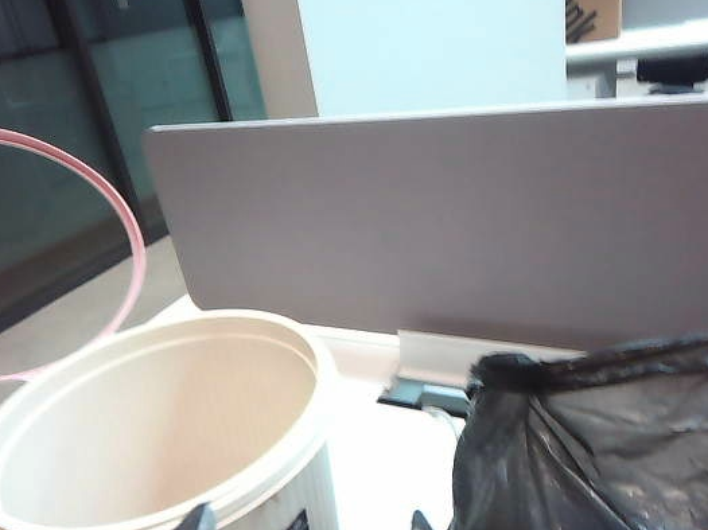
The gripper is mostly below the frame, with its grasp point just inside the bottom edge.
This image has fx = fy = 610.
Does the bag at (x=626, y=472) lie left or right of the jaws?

right

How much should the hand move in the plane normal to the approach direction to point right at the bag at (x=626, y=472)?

0.148m right, 0.181m down

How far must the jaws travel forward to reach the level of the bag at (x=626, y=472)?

0.172m

